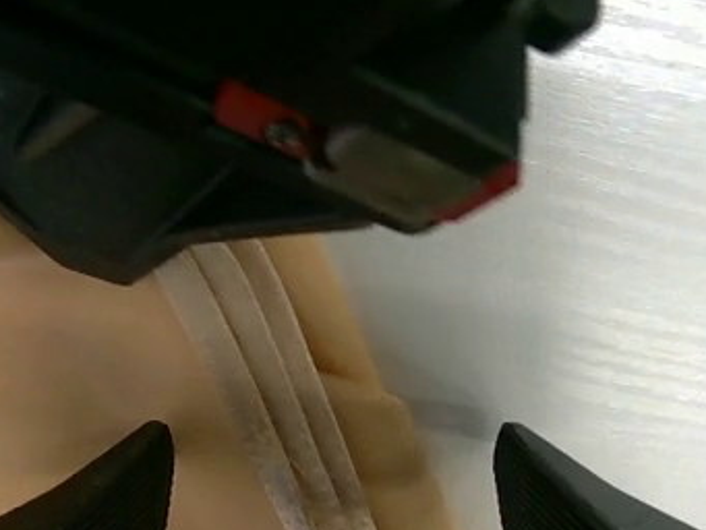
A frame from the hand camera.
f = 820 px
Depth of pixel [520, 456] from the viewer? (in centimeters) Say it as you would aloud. Thirteen centimetres
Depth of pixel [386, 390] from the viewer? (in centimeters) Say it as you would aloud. Fifteen centimetres
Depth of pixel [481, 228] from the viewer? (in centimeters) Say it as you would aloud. Fourteen centimetres
